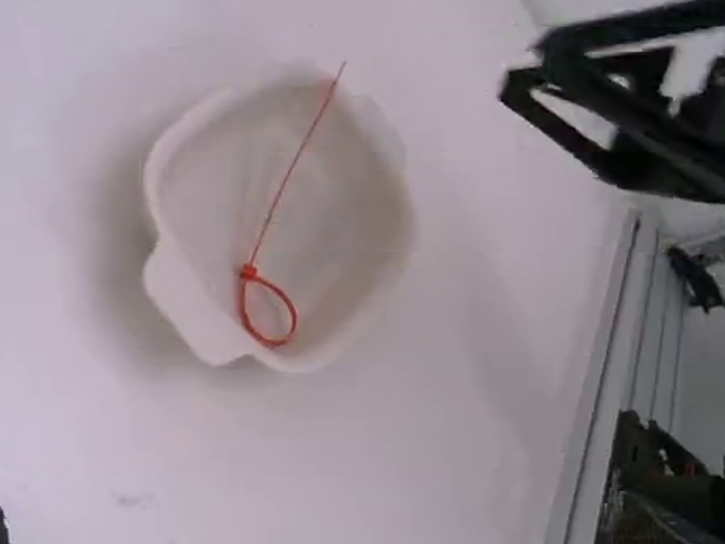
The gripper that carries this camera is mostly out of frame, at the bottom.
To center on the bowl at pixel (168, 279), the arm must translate left.
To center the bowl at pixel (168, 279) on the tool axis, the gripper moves 6 cm left and 3 cm down.
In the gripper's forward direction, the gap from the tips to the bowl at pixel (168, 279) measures 17 cm.
